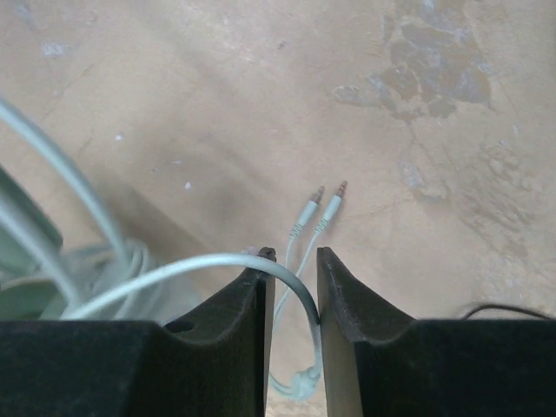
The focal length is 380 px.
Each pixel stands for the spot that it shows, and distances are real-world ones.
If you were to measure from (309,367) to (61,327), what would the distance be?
0.337 metres

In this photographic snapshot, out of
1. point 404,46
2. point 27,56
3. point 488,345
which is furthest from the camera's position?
point 27,56

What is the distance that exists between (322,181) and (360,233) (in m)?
0.053

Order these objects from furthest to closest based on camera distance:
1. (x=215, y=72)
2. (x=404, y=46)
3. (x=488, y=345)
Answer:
(x=215, y=72) → (x=404, y=46) → (x=488, y=345)

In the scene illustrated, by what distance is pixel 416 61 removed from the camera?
274 mm

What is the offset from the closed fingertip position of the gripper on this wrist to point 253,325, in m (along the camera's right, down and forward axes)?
(-0.013, 0.009, -0.063)

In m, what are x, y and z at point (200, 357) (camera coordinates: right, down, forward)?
(-0.010, 0.018, 0.047)

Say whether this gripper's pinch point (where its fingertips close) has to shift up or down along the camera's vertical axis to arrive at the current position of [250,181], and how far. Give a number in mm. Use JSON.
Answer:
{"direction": "up", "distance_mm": 40}

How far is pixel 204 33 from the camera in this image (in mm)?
297

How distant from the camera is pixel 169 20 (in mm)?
300

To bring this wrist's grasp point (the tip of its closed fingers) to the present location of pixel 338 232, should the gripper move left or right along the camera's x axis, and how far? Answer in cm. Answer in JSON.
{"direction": "right", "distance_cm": 4.3}

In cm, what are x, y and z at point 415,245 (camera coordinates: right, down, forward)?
(11.3, 3.0, 30.2)

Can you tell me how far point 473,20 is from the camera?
26.1 centimetres

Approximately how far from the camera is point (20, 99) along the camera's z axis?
1.104ft

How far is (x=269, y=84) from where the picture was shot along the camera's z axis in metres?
0.297

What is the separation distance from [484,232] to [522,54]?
13.4 cm

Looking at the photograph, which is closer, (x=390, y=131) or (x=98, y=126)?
(x=390, y=131)

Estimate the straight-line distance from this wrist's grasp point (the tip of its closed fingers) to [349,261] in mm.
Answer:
176

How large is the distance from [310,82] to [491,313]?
0.240m

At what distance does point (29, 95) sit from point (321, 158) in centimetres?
25.7

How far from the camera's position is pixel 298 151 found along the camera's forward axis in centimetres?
30.4

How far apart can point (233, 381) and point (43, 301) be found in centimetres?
22.6

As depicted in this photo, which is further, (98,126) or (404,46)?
(98,126)

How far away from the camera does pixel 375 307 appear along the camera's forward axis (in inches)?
3.30

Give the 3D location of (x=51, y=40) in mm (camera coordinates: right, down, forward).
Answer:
(-185, -138, 320)

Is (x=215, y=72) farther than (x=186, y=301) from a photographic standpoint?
No

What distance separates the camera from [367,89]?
0.284m
